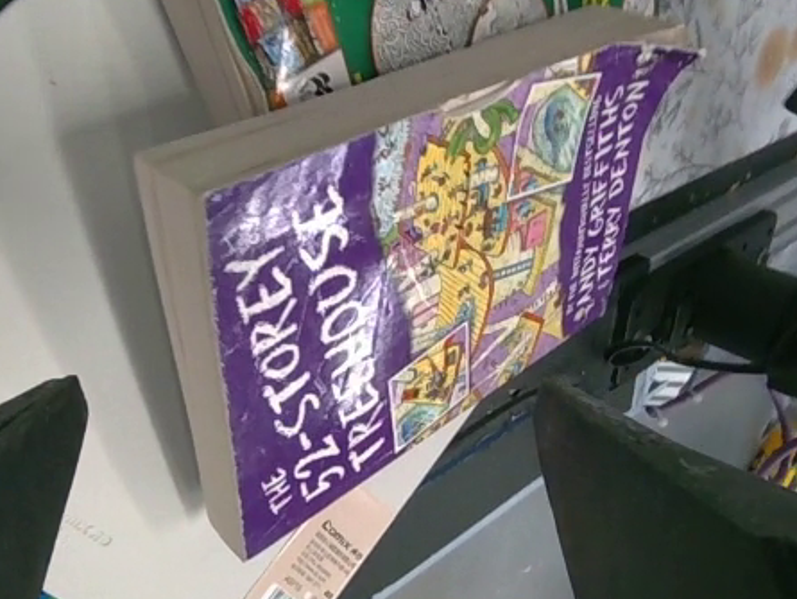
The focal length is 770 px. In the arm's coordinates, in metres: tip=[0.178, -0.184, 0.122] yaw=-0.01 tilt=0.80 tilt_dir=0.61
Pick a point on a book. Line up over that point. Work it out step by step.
Book: pixel (384, 225)
Spot straight below the gripper: (88, 249)
Gap right in the image ≈ 0.066 m
Gap up in the image ≈ 0.007 m
Image right, in the arm's axes = (cos(yaw), sin(yaw)) = (cos(-0.01), sin(-0.01)) = (1.000, -0.010)
Image up, in the arm's axes = (-sin(yaw), cos(yaw)) = (0.010, 1.000)
Move = gap right × image right + gap up × image up = 0.066 × (1.000, -0.010) + 0.007 × (0.010, 1.000) = (0.066, 0.006) m
Goal = tip + move = (0.178, -0.184) + (0.066, 0.006) = (0.244, -0.178) m
Length of the move = √(0.066² + 0.006²) = 0.066 m
Already lined up (within 0.02 m)? 0.066 ≥ 0.02, so no
